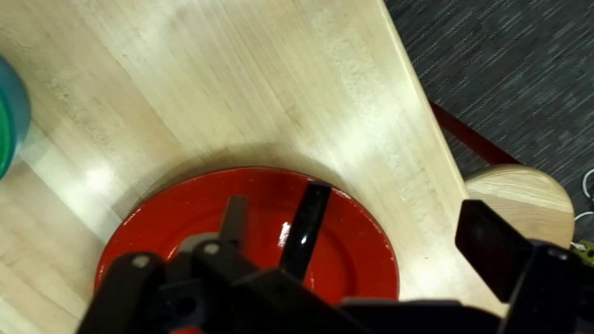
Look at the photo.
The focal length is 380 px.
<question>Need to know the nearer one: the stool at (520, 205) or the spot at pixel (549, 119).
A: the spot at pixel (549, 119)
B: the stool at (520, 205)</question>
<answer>B</answer>
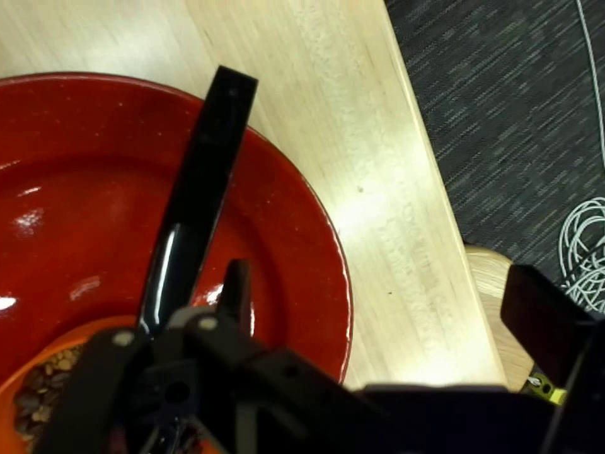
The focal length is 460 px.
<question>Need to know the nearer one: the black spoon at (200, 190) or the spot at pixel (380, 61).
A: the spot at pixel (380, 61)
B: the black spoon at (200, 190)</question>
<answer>B</answer>
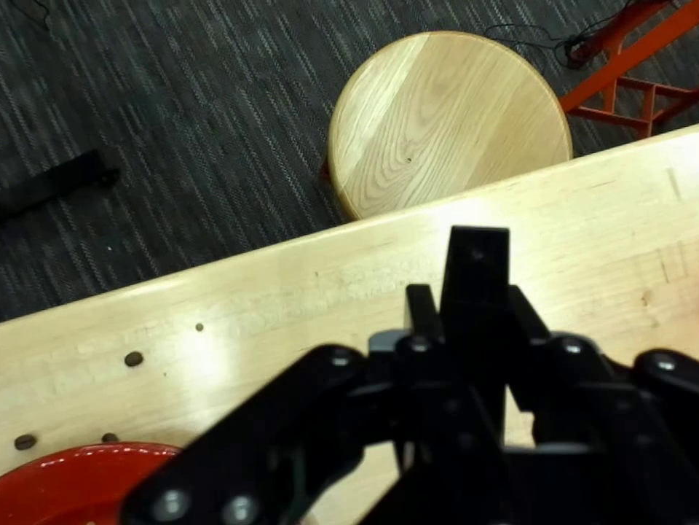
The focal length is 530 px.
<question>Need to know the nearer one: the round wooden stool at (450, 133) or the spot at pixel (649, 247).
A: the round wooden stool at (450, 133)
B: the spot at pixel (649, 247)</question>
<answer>B</answer>
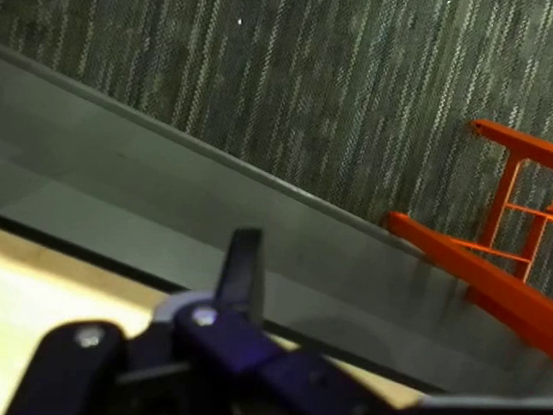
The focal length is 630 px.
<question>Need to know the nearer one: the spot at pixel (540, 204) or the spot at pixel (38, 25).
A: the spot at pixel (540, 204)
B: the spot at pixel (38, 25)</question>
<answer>B</answer>
